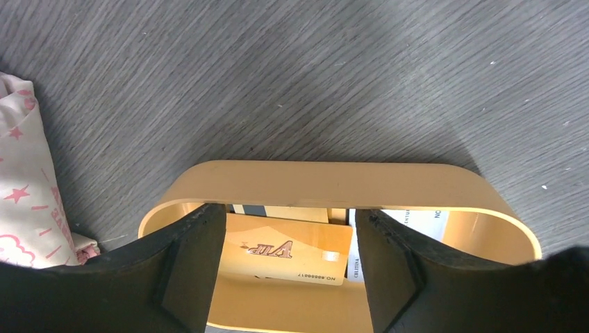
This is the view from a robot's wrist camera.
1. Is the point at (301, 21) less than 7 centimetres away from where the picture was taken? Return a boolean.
False
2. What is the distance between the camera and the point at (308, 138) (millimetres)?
About 158 millimetres from the camera.
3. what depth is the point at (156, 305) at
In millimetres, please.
I'd estimate 75 millimetres.
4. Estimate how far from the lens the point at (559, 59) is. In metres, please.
Estimated at 0.125 metres.
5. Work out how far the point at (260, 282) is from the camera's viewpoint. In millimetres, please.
Approximately 209 millimetres.
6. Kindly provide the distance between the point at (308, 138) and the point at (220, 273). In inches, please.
Estimated: 4.6 inches.
